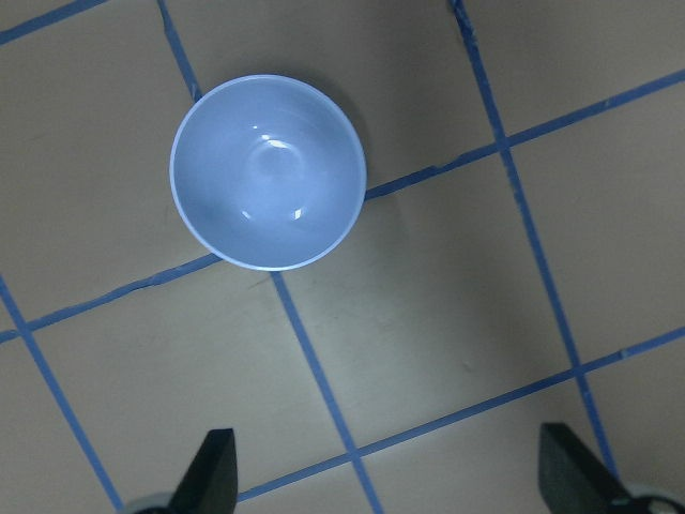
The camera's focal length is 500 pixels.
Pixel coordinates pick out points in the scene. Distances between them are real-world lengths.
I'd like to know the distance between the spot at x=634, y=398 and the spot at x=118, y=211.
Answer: About 0.530 metres.
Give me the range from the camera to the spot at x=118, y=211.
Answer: About 0.438 metres.
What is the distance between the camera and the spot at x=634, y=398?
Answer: About 0.502 metres.
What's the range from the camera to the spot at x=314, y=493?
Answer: About 0.499 metres.
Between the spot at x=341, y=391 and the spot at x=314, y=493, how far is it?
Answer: About 0.112 metres.
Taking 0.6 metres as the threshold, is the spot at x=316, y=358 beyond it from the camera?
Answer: No.
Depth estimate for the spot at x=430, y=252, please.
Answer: About 0.464 metres.
